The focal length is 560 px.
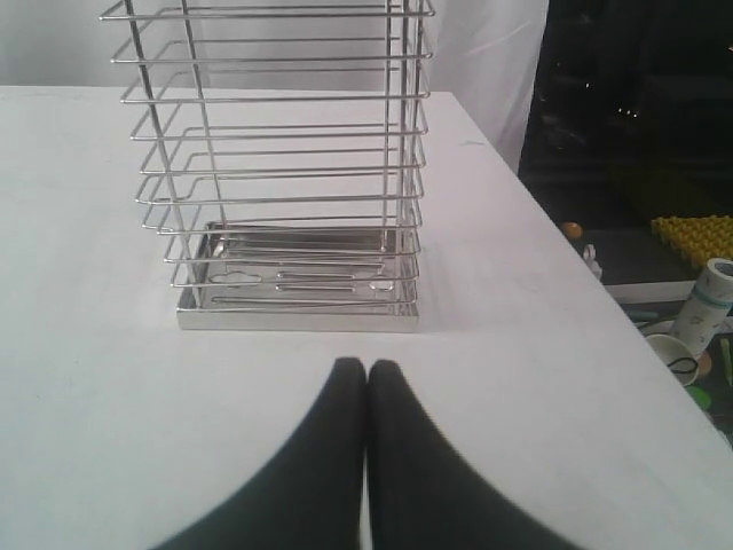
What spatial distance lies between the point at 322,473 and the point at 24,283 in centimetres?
38.9

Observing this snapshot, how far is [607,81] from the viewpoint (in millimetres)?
1512

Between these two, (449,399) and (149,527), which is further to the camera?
(449,399)

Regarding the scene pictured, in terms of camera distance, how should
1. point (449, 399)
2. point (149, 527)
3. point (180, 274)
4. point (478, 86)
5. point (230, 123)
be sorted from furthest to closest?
1. point (478, 86)
2. point (230, 123)
3. point (180, 274)
4. point (449, 399)
5. point (149, 527)

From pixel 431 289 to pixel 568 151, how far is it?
1.36 metres

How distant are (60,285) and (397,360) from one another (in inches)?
14.05

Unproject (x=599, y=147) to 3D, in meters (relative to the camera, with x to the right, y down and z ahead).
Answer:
(0.674, -0.296, 1.635)

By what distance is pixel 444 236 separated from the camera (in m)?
0.47

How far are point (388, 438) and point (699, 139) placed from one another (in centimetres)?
191.2

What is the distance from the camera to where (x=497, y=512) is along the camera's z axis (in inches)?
2.41

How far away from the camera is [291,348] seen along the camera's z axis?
354 millimetres

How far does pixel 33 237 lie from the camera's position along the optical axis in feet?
1.41

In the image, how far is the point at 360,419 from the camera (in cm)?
8.9

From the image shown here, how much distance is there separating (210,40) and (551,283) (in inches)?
21.10

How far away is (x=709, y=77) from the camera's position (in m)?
1.57

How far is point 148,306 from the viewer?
0.38 meters

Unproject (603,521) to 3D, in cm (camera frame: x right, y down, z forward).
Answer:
(11.4, 13.0, 27.3)

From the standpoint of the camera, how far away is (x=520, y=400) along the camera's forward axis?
1.090ft

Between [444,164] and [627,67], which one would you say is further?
[627,67]

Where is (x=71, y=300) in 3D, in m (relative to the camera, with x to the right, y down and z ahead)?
(-0.194, 0.033, 0.377)

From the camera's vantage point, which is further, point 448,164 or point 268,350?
point 448,164

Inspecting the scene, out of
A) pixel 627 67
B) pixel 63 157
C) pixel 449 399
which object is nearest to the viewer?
pixel 449 399

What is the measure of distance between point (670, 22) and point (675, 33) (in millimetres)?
39
